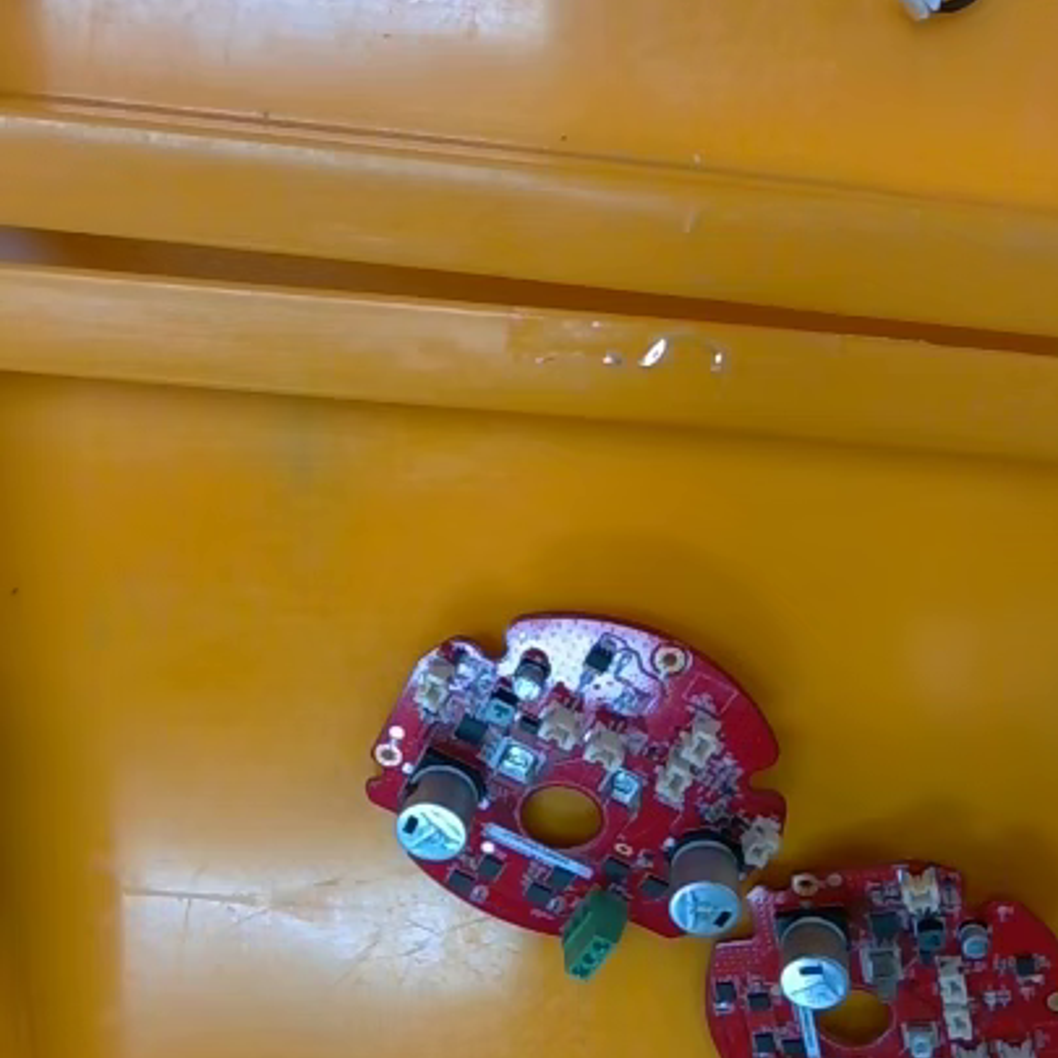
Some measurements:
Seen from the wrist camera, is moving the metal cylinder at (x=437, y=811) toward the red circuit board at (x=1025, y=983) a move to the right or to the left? right
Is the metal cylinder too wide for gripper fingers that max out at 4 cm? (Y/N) N
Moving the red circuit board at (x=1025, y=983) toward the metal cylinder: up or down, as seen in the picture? up
